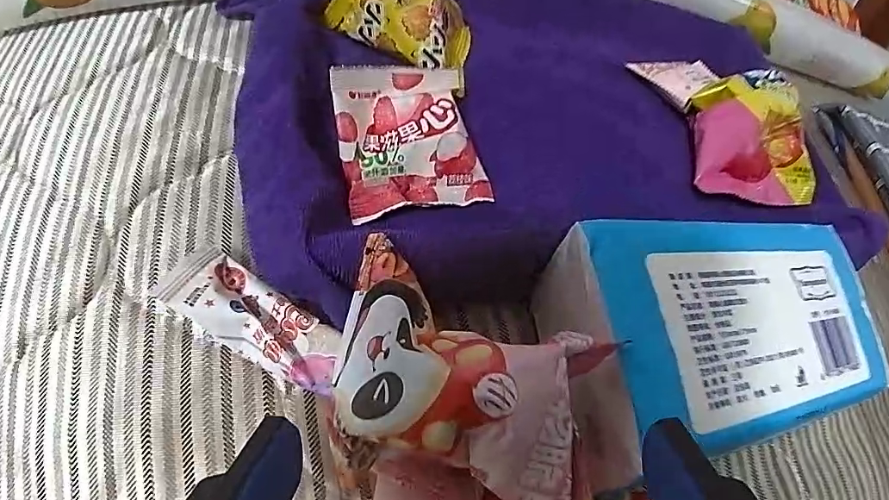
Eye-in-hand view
Quick one: the small pink packet @ x=407, y=150 wider than 3 inches?
=> Nope.
To place the small pink packet @ x=407, y=150 at the cracker packet @ x=388, y=2, would a person move it down or up in the picture?
=> up
